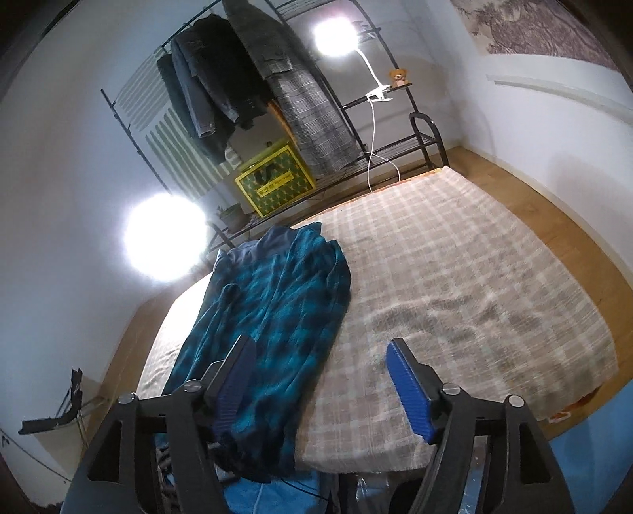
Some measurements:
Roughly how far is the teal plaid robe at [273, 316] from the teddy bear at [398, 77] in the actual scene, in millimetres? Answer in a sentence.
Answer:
The actual distance between the teal plaid robe at [273, 316] and the teddy bear at [398, 77] is close to 1163 mm.
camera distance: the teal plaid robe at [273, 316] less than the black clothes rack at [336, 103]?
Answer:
Yes
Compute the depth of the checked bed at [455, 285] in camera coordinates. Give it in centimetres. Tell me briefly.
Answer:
The depth of the checked bed at [455, 285] is 33.7 cm.
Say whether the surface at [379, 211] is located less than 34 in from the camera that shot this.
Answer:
Yes
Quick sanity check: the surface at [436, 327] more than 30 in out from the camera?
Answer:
No
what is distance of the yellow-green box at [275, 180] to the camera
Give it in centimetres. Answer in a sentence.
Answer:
From where the picture was taken, the yellow-green box at [275, 180] is about 116.1 cm away.
